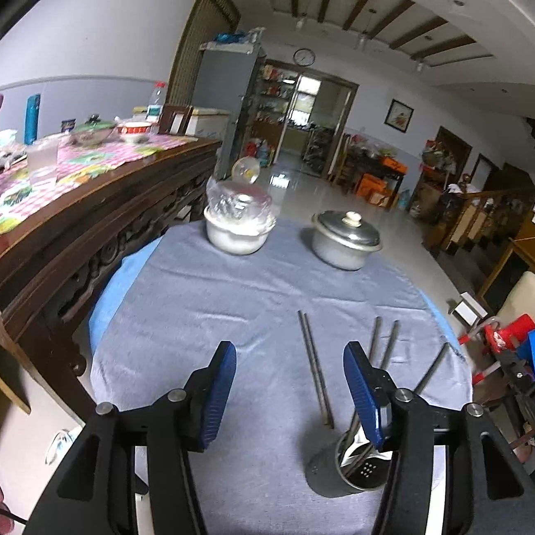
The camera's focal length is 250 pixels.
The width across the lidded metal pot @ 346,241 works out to 0.206 meters.
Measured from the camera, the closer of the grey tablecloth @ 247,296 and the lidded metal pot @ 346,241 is the grey tablecloth.
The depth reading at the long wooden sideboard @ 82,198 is 0.274 meters.
